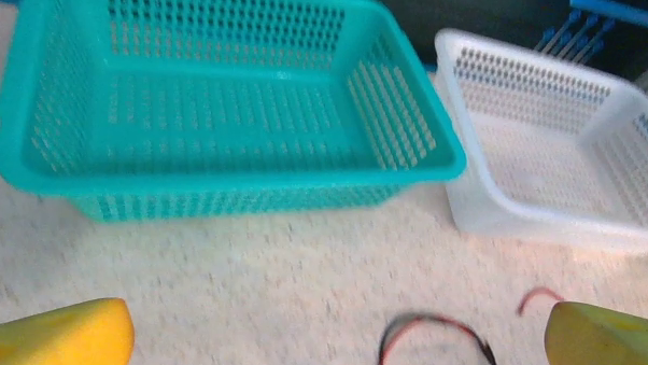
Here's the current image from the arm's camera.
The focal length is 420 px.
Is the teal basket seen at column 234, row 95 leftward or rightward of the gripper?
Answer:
I'm going with left.
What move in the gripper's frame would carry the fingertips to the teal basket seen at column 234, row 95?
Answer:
Move the gripper 11.8 centimeters to the left, 6.7 centimeters down and 39.0 centimeters forward.
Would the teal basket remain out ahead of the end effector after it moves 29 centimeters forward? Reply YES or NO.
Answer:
YES
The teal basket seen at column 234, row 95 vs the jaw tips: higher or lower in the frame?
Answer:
The teal basket seen at column 234, row 95 is higher in the frame.
